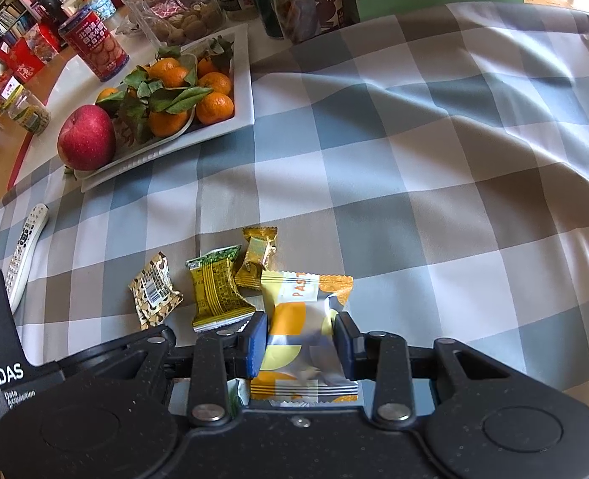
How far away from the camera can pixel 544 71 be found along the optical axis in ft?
0.765

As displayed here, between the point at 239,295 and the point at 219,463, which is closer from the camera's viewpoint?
the point at 219,463

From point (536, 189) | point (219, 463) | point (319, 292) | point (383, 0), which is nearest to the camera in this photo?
point (219, 463)

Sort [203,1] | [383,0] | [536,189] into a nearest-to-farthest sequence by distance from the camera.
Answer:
[536,189] → [383,0] → [203,1]

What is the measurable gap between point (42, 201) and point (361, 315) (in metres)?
0.519

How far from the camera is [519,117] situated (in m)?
0.235

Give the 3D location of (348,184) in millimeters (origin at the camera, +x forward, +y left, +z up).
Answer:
(272, -47, 49)

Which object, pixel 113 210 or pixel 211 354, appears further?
pixel 113 210

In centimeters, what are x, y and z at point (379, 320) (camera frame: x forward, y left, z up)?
(22.5, -6.3, -6.0)

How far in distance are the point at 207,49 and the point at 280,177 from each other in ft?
0.790

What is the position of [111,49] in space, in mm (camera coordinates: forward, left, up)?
(446, 352, 365)

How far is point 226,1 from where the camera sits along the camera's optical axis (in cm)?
39.7

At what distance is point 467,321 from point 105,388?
232 mm

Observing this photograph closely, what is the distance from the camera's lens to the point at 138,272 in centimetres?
29.5

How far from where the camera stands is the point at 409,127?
0.882 ft

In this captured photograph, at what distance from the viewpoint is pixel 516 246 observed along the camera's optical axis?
0.706 ft

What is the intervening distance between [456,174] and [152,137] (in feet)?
1.058

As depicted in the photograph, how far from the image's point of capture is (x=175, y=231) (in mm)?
300

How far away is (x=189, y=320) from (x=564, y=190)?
35.6cm

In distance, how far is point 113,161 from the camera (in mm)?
327

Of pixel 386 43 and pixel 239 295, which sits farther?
pixel 386 43

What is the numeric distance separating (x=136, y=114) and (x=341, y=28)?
243 mm

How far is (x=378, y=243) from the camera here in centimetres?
24.7
